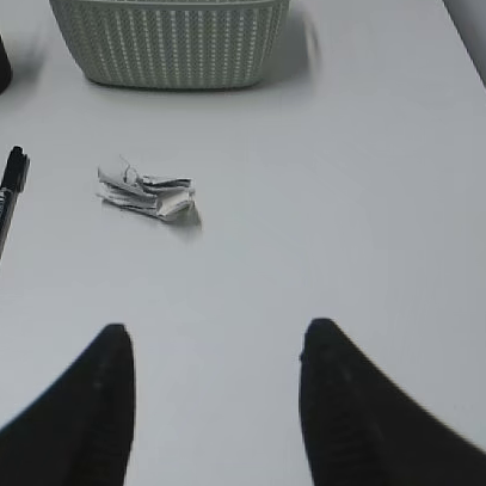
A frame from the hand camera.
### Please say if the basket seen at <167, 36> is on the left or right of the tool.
Left.

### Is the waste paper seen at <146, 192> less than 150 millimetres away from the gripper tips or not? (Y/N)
N

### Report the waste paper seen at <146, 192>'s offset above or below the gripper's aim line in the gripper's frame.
It's 2.4 inches down.

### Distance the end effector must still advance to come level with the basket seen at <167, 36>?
The basket seen at <167, 36>: 15.1 inches.

